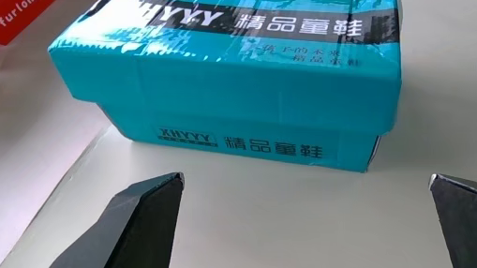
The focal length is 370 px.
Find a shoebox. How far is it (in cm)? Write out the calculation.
Pixel: (231, 46)
Edge pixels: (49, 56), (401, 75)
Span in pixels = √((401 − 49)² + (75 − 56)²) = 353 px
Real span ≈ 20.7 cm
Distance from the camera = focal length × real span / span in pixels = 370 × 20.7 / 353 = 21.7 cm
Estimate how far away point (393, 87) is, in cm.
19.1
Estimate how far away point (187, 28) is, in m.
0.22
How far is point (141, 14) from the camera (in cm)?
23.2
